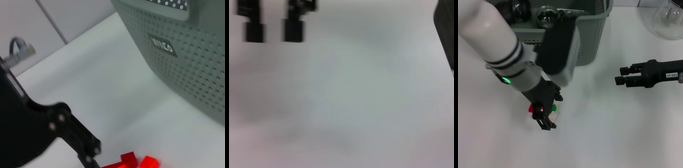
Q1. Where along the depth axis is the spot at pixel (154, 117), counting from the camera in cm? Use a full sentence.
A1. Looking through the camera, the spot at pixel (154, 117) is about 44.5cm away.

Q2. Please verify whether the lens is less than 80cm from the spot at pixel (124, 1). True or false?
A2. True.

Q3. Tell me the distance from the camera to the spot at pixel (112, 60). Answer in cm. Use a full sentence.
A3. The camera is separated from the spot at pixel (112, 60) by 62.3cm.

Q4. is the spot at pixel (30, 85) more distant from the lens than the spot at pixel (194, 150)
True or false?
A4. True.

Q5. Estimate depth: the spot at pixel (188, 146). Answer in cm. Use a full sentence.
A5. Relative to the camera, the spot at pixel (188, 146) sits at a depth of 38.0cm.

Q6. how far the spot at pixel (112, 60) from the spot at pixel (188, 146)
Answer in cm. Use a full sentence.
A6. The estimated distance from the spot at pixel (188, 146) to the spot at pixel (112, 60) is 28.0cm.

